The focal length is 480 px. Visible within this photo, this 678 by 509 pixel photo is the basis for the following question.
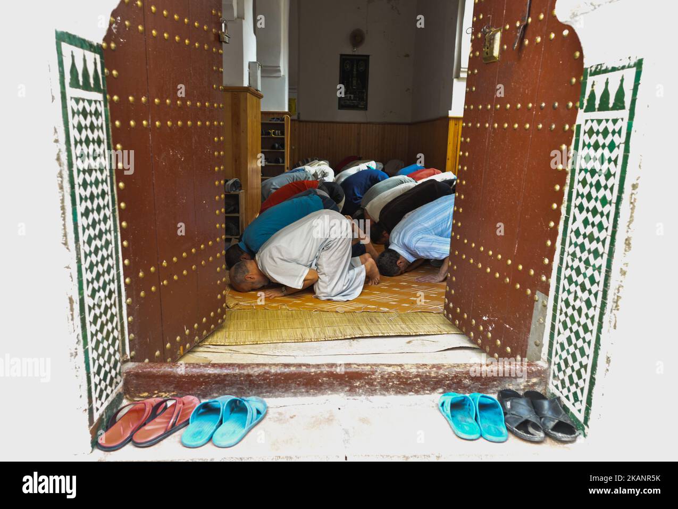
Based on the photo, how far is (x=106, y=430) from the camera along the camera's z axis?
162 cm

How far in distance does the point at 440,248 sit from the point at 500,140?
170cm

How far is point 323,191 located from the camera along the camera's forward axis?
5.10 m

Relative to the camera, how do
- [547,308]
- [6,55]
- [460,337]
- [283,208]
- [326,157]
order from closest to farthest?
[6,55], [547,308], [460,337], [283,208], [326,157]

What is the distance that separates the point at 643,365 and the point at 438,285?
237 centimetres

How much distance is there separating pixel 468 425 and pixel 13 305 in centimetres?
152

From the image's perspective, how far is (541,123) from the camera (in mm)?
2043

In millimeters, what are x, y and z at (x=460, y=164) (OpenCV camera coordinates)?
(722, -532, 2840)

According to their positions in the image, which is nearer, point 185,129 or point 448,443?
point 448,443

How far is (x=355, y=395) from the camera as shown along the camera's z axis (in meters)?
1.95

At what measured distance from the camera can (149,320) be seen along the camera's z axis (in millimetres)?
2045

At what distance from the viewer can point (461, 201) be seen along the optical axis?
286cm

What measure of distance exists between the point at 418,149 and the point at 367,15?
4.16 metres

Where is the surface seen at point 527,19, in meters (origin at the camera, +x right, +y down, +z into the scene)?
(0.84, -1.04, 2.12)

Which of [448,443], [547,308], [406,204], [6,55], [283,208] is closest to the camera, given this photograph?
[6,55]

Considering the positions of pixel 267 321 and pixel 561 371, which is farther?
pixel 267 321

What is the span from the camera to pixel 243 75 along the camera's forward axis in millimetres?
5494

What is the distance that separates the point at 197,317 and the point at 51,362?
1.07 m

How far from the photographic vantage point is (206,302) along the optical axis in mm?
2621

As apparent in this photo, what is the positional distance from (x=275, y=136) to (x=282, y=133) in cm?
14

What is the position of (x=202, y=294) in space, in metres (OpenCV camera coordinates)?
(-0.73, 0.21, 2.56)

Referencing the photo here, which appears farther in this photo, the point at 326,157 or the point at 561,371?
the point at 326,157

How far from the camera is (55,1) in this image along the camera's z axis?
134 cm
